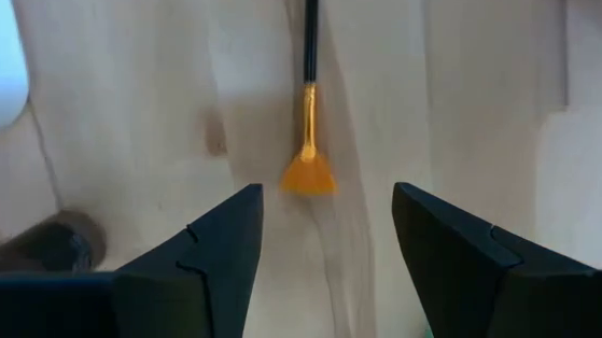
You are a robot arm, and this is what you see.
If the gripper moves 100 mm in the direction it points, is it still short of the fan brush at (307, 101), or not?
No.
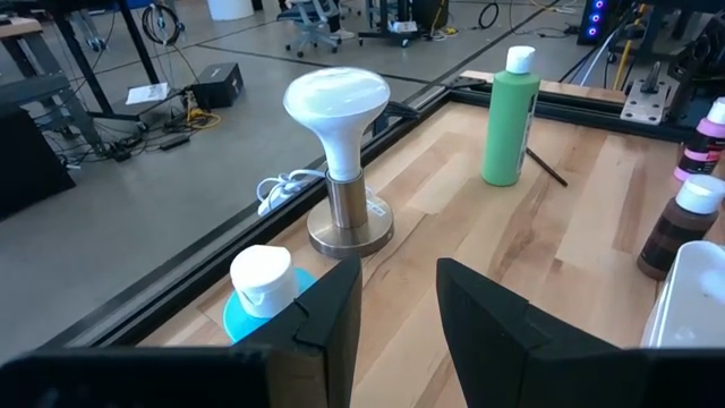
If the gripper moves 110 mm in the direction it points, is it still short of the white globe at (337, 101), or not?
Yes.
